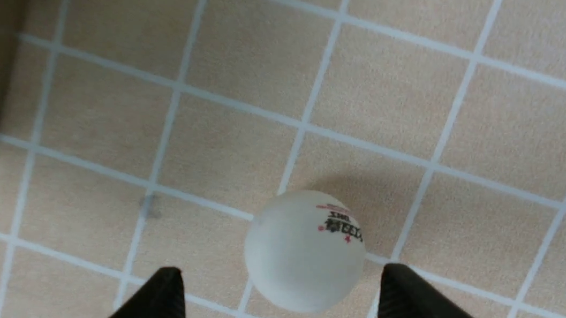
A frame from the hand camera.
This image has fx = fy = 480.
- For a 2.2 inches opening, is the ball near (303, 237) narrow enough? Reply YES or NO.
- YES.
